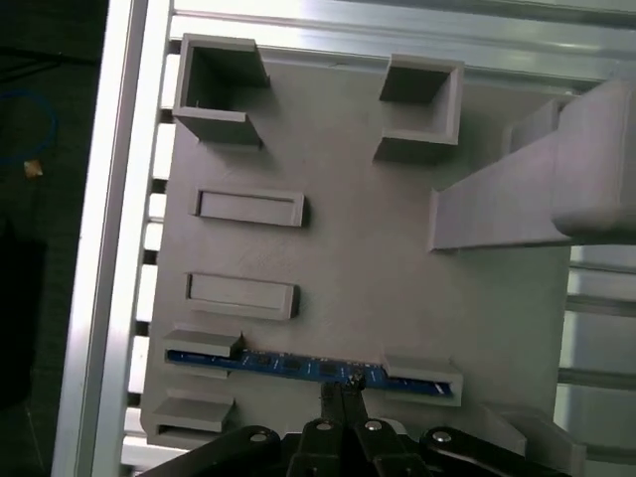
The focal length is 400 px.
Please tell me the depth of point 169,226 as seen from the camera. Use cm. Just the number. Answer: 21.0
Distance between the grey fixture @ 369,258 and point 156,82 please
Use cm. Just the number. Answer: 15.3
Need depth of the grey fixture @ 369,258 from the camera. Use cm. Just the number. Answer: 20.7
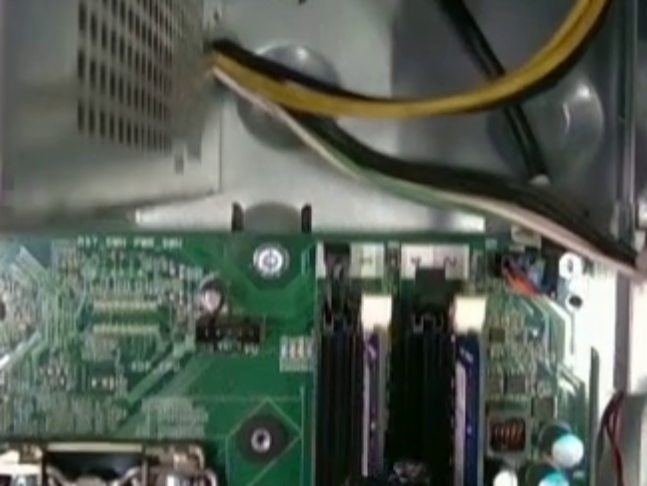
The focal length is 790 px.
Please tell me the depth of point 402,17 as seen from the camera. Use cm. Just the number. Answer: 19.8
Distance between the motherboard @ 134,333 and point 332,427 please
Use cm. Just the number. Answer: 5.2
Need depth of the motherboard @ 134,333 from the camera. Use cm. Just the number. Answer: 19.1
